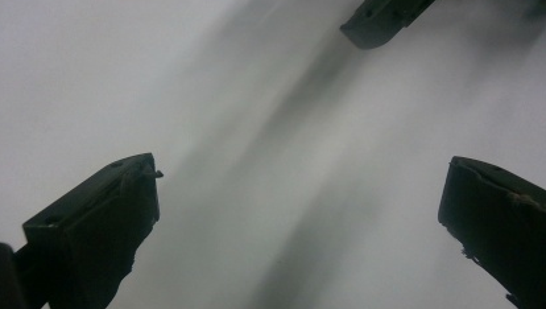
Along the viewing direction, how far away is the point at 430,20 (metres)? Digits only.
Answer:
0.232
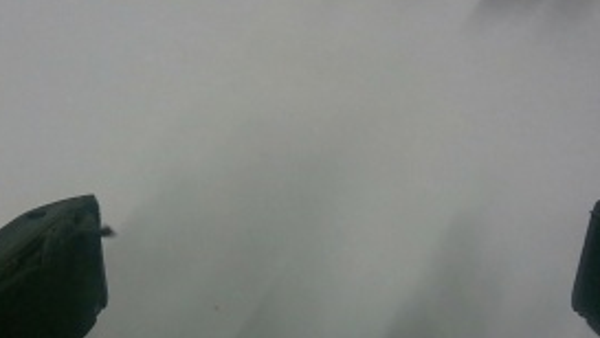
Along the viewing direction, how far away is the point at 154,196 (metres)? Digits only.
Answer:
0.152
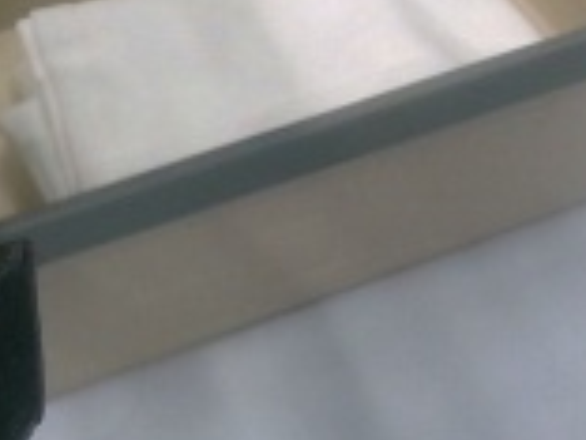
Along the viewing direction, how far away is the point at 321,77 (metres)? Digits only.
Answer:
0.270
